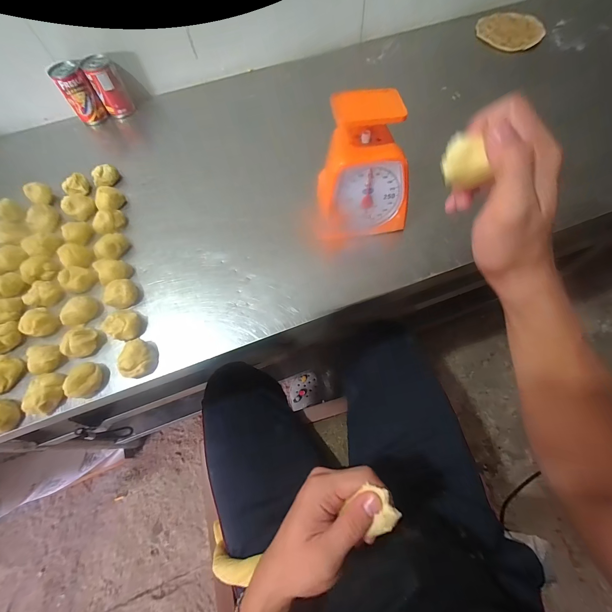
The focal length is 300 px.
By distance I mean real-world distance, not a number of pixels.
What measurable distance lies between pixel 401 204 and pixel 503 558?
499 mm

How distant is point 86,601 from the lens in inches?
34.10

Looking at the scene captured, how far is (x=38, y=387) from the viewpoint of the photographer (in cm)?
35.3

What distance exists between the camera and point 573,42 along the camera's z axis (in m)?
0.61

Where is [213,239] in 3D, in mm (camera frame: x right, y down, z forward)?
(-145, -105, 466)

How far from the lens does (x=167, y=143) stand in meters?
0.58

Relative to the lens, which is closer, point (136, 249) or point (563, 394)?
point (563, 394)

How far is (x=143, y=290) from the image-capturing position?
427mm

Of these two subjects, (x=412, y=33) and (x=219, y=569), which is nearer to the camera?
(x=219, y=569)

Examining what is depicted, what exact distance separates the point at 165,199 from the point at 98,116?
0.859 ft

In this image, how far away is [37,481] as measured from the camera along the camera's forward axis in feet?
2.52

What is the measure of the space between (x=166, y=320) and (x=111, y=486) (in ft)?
3.25

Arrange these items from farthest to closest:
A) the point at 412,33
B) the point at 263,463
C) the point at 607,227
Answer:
the point at 607,227, the point at 412,33, the point at 263,463

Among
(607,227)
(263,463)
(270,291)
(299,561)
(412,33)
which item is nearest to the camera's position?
(299,561)

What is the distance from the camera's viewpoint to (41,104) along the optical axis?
577 millimetres

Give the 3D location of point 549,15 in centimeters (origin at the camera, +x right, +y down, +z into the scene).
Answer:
(62.2, -74.3, 75.6)

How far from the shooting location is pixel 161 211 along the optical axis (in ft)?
1.61

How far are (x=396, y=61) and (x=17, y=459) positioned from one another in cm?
119.8

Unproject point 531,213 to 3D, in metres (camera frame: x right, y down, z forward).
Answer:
(0.155, -0.064, 0.203)

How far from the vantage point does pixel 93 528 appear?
3.128 feet

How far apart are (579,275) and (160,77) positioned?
1.51 m

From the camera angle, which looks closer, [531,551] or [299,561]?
[299,561]

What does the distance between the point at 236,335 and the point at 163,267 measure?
0.534 feet
